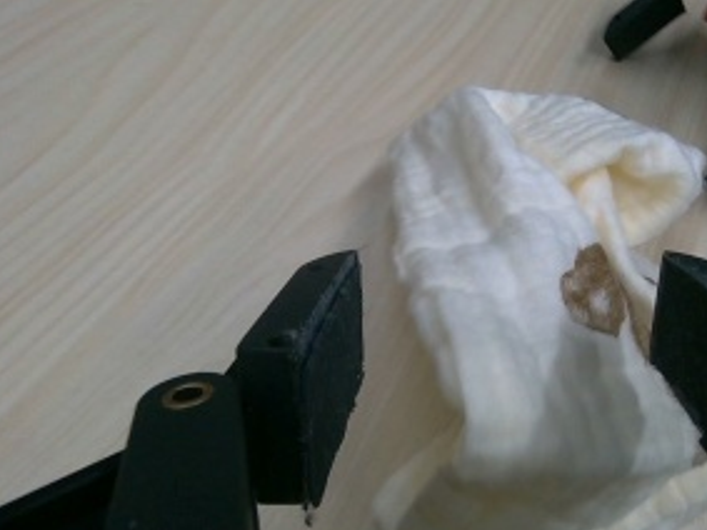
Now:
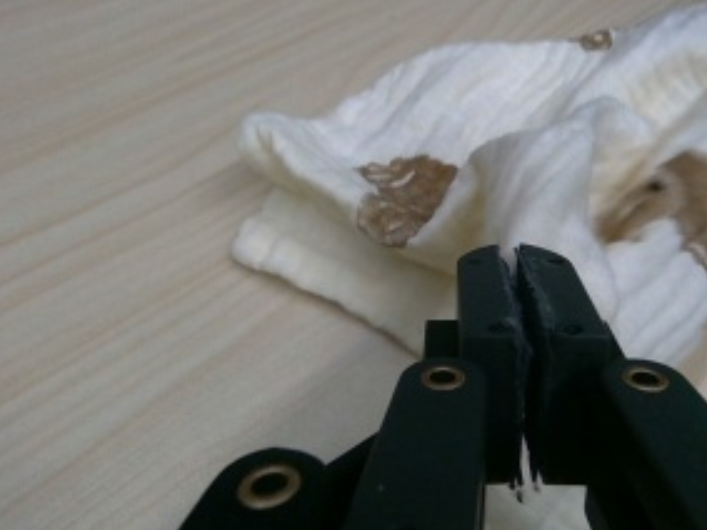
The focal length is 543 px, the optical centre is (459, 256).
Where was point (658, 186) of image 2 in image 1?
moved
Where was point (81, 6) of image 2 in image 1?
out of view
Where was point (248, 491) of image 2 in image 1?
on the gripper
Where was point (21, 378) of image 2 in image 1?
out of view
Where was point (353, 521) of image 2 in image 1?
on the gripper
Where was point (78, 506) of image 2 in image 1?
out of view
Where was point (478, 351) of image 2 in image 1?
on the gripper
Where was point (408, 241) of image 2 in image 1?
moved
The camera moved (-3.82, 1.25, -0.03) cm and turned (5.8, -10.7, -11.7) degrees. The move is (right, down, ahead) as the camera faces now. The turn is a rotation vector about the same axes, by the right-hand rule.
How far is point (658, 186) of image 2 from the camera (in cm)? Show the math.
Match in image 1: it moved, so can't triangulate
Depth by eye ≈ 16.9 cm
